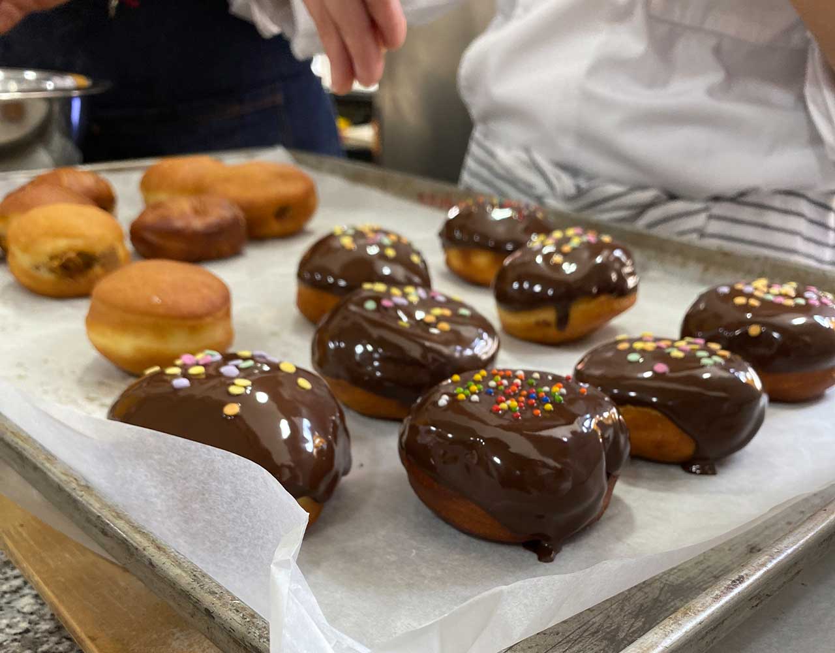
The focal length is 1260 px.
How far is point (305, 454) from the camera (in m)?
0.474
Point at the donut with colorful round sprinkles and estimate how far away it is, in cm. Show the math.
Position in the image: (248, 416)
Opposite edges: (141, 377), (349, 452)
Span in the image = sqrt((349 - 141)^2 + (452 - 377)^2) = 221 px
Physical span ≈ 8.5 cm
Depth = focal length * physical span / span in the image = 1260 * 8.5 / 221 = 48.5 cm
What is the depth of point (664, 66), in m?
0.728
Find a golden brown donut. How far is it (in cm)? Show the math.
Position in the image: (158, 315)
Opposite edges: (87, 324), (230, 303)
Span in the image = sqrt((230 - 87)^2 + (324 - 303)^2) = 145 px
Physical span ≈ 6.9 cm
Depth = focal length * physical span / span in the image = 1260 * 6.9 / 145 = 60.0 cm
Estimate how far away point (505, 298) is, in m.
0.644
